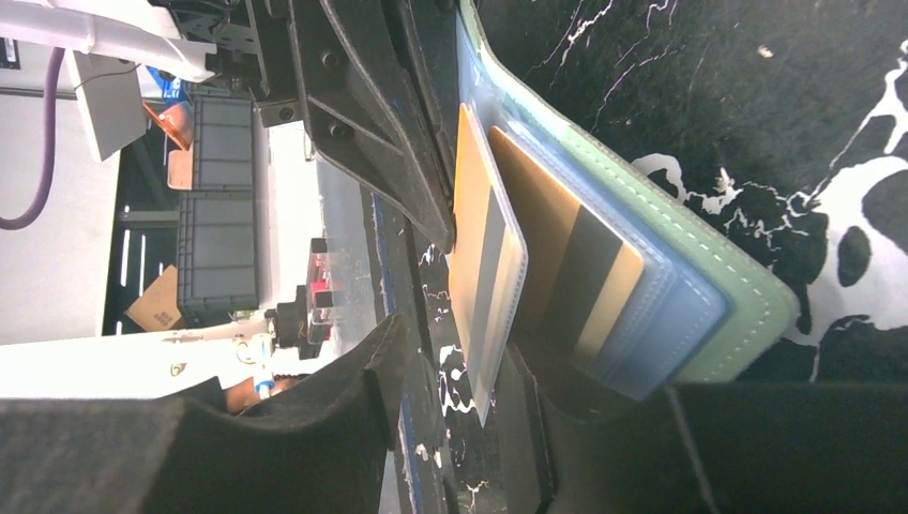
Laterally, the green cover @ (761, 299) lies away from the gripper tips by 5 centimeters right.
